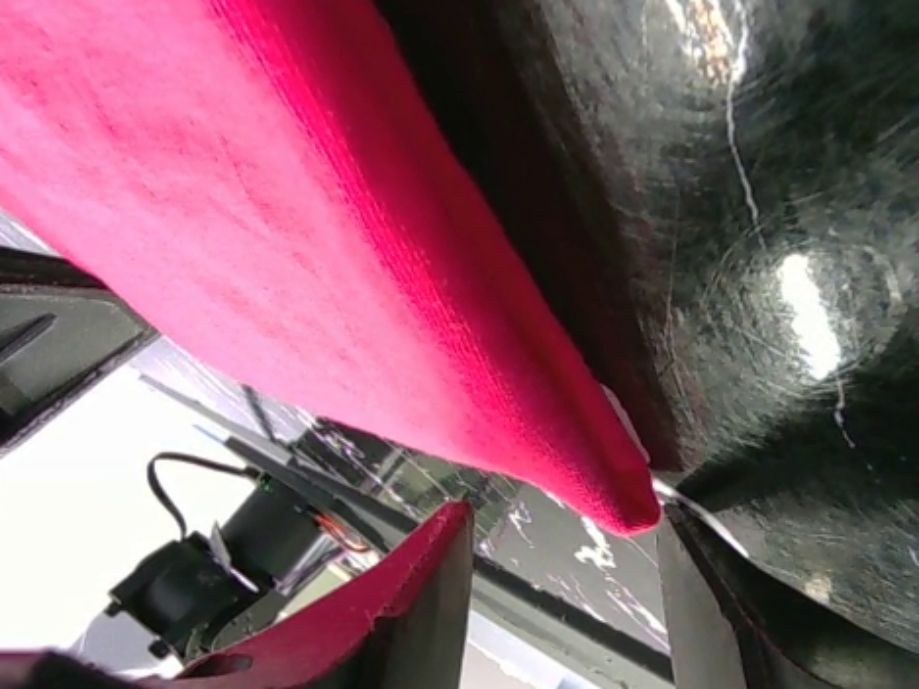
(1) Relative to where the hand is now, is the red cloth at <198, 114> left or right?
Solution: Looks like left.
